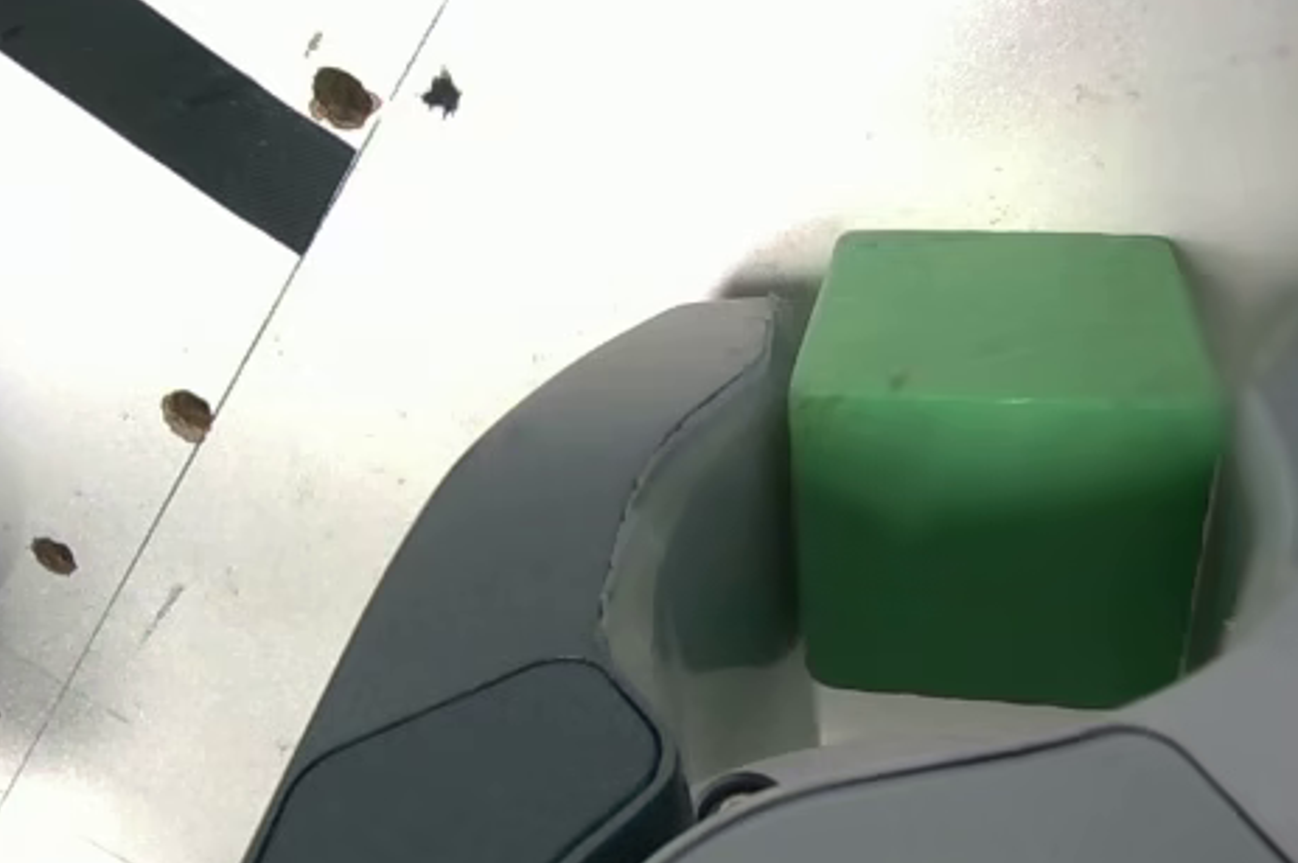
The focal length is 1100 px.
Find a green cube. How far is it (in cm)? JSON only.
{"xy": [1007, 396], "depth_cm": 10.0}
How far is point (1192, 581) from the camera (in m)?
0.105
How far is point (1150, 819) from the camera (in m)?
0.056
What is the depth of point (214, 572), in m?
0.192
